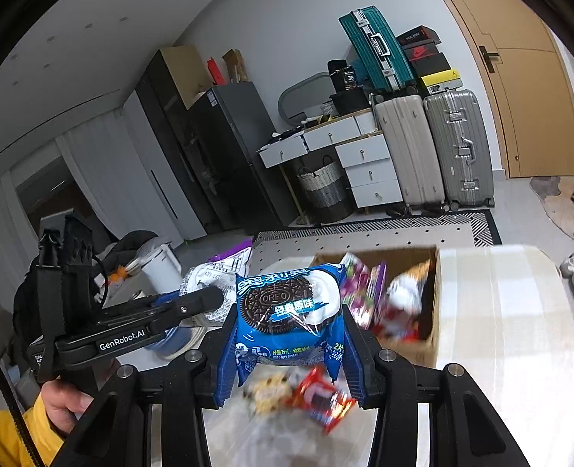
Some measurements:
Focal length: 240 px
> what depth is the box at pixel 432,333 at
18.7 cm
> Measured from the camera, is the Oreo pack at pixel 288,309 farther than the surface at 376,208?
no
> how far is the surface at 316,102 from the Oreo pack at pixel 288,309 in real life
216.5 cm
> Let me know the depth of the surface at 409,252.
31.4 cm
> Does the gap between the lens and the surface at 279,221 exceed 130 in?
no
